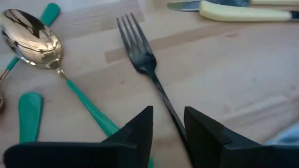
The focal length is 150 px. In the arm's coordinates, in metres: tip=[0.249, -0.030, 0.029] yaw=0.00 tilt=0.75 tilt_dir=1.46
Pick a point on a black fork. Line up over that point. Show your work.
Black fork: at (142, 55)
Spot straight below the gripper: (157, 121)
Error right in the image ≈ -0.016 m
Error up in the image ≈ 0.071 m
Image right, in the arm's axes = (cos(yaw), sin(yaw)) = (cos(0.00), sin(0.00)) = (1.000, 0.000)
Image up, in the arm's axes = (-sin(yaw), cos(yaw)) = (0.000, 1.000)
Move = error right × image right + error up × image up = -0.016 × (1.000, 0.000) + 0.071 × (0.000, 1.000) = (-0.016, 0.071) m
Goal = tip + move = (0.249, -0.030) + (-0.016, 0.071) = (0.233, 0.041) m
Distance to move = √((-0.016)² + 0.071²) = 0.073 m
Lined up before moving (within 0.02 m)? 0.073 ≥ 0.02, so no
